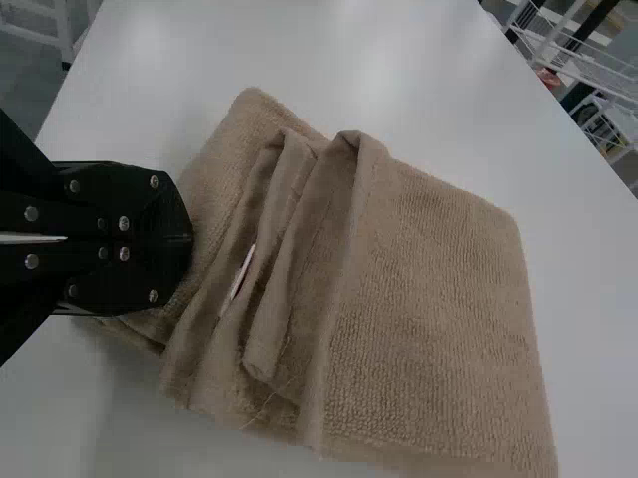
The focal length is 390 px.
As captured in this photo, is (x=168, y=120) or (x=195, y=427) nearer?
(x=195, y=427)

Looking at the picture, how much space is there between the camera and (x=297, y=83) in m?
0.360

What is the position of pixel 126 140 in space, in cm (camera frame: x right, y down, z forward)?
(-12.3, -6.0, 24.4)

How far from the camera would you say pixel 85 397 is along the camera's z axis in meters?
0.163

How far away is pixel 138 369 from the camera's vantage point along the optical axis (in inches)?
6.92

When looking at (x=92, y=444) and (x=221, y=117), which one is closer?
(x=92, y=444)

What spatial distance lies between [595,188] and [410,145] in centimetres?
24.7

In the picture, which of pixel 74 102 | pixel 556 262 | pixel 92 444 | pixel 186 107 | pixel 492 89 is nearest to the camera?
pixel 92 444

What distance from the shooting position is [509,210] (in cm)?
35.7

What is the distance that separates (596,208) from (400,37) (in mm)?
323

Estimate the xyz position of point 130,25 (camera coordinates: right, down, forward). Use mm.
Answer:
(-160, -176, 323)

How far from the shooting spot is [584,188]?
437mm

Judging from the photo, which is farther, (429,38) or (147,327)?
(429,38)

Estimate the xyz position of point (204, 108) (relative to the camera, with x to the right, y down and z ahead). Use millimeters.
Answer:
(-88, -96, 291)

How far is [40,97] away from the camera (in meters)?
1.248

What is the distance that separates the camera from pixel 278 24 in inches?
16.52

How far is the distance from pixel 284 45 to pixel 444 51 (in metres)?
0.265

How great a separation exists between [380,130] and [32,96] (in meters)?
1.355

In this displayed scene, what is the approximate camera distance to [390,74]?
44.4 centimetres

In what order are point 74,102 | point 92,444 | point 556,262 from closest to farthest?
point 92,444 < point 74,102 < point 556,262

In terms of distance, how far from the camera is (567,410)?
240 mm

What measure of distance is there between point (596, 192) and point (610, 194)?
0.079ft

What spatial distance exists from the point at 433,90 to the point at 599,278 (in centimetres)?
26.4
